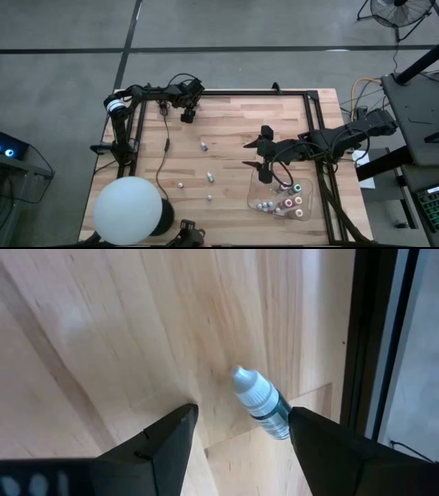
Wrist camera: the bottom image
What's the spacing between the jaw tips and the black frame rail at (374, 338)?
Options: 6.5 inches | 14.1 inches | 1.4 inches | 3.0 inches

3.0 inches

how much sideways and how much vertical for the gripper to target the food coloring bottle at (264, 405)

0.3 inches right / 0.4 inches up

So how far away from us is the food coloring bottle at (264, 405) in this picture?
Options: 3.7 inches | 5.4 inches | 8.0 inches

3.7 inches

